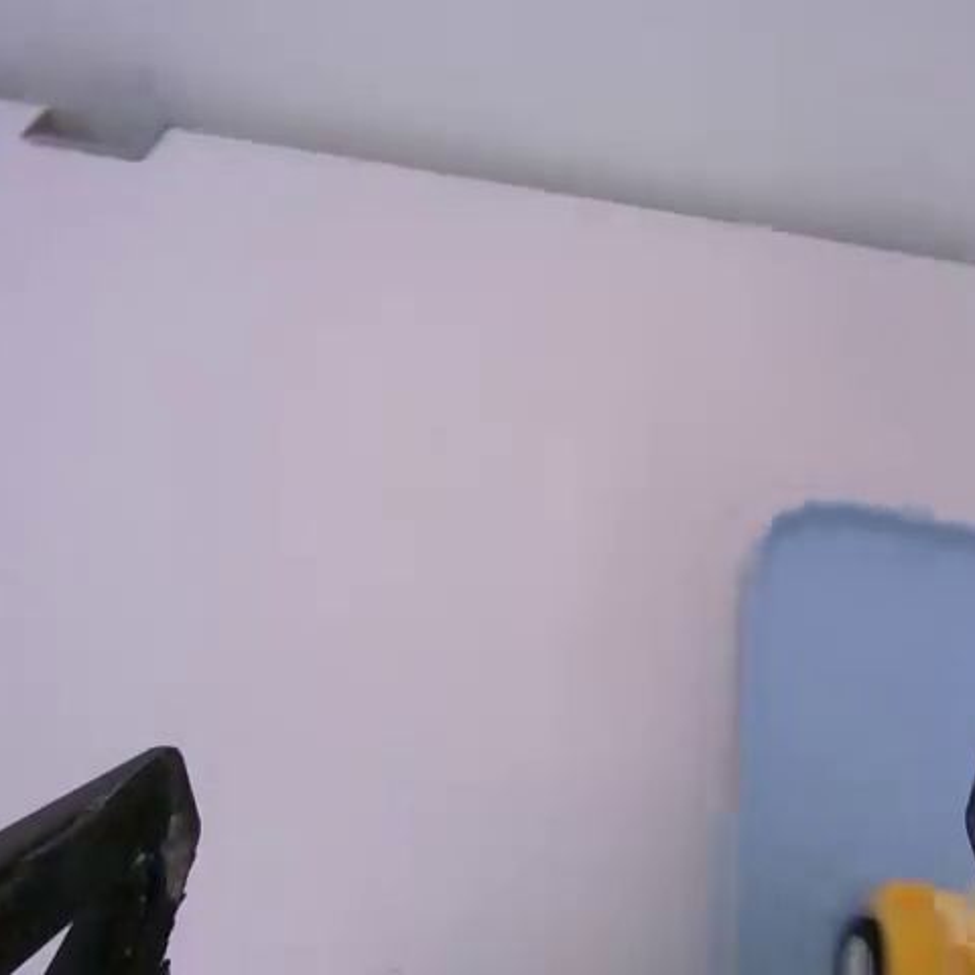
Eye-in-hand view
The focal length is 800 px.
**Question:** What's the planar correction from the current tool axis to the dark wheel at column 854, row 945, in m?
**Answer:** 0.073 m right, then 0.128 m down.

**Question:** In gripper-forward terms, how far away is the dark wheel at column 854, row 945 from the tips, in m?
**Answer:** ~0.068 m.

